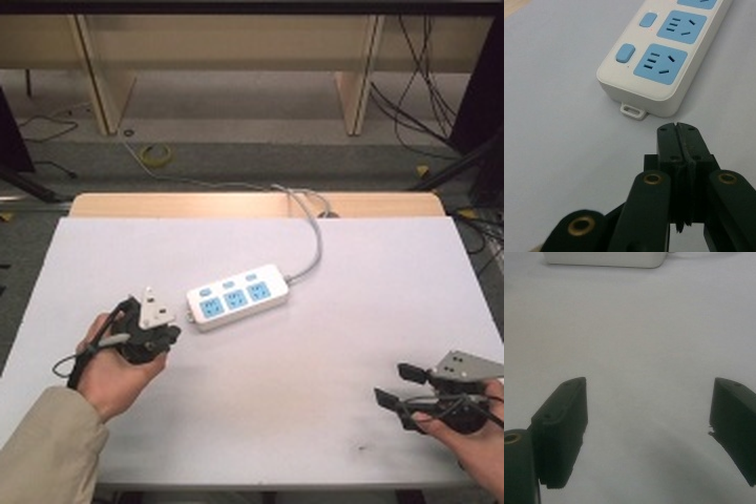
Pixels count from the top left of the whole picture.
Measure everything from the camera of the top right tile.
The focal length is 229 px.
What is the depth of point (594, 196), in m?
0.174
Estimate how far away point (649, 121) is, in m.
0.195
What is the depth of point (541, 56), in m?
0.254
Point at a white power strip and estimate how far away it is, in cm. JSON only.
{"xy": [667, 58], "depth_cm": 18.2}
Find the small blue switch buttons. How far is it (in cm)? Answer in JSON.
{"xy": [626, 52], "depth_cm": 18.9}
